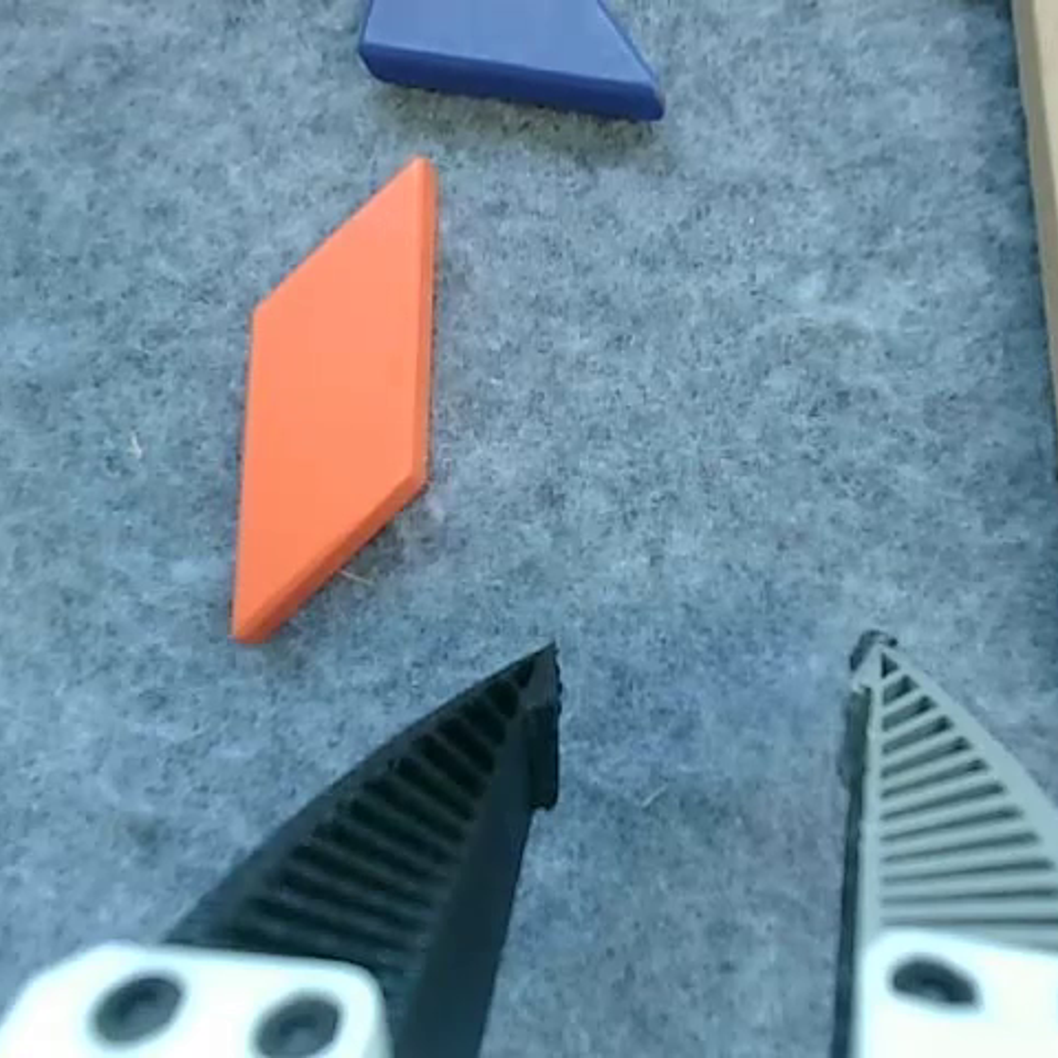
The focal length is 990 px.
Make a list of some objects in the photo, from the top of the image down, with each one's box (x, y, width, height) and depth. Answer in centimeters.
blue block: [359, 0, 304, 121], 14.3 cm
orange parallelogram block: [231, 159, 208, 485], 14.0 cm

